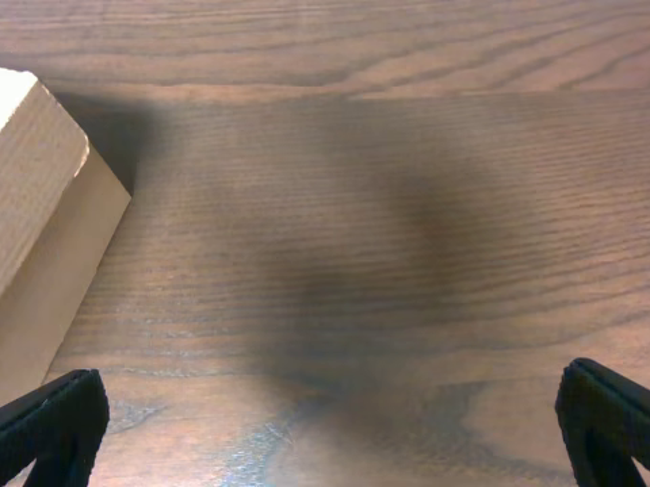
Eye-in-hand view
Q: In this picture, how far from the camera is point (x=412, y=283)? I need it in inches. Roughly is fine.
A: Roughly 9in
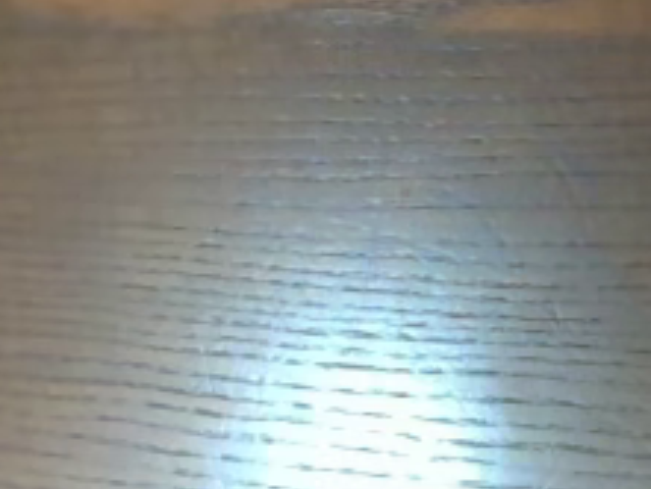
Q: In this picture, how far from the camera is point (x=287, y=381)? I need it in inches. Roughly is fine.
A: Roughly 9in
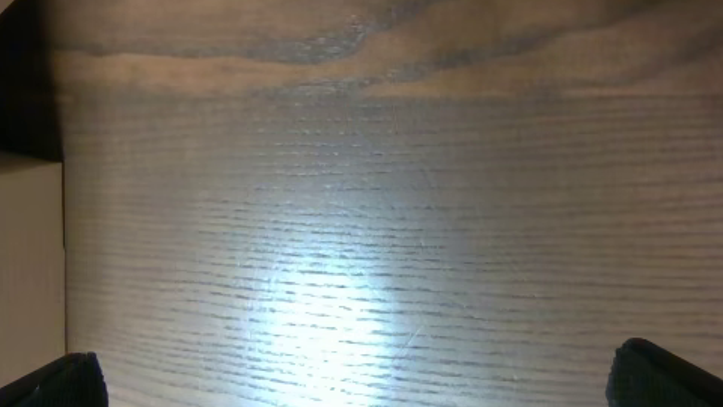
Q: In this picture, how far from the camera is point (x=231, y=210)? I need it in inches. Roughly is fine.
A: Roughly 9in
